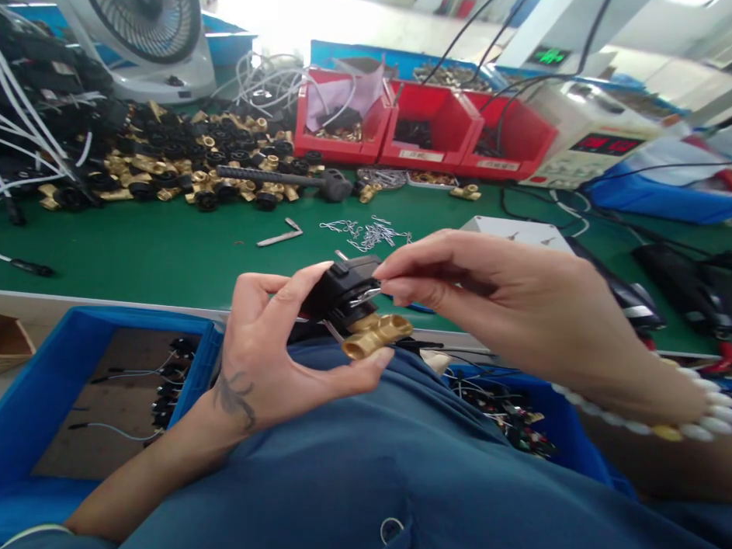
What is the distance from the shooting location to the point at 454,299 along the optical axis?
13.2cm

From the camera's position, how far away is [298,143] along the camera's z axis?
17.31 inches

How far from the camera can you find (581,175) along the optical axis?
2.050 feet

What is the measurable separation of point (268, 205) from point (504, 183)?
508 mm

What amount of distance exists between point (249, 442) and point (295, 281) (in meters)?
0.20

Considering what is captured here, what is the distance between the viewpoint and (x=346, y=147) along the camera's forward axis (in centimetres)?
46.6

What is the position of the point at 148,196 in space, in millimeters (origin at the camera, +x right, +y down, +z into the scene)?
(-330, -163, 315)

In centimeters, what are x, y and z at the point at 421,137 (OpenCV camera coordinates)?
(11.5, -41.3, 63.2)

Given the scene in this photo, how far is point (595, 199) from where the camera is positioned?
2.132 feet

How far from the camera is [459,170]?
55.6cm

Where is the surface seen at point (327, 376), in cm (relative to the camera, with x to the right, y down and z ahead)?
(-2.1, 7.4, 12.8)

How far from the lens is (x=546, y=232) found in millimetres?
396

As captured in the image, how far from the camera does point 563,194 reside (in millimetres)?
652

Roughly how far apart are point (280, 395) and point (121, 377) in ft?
3.36

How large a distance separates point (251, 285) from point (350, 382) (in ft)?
0.29

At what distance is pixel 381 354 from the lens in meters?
0.14
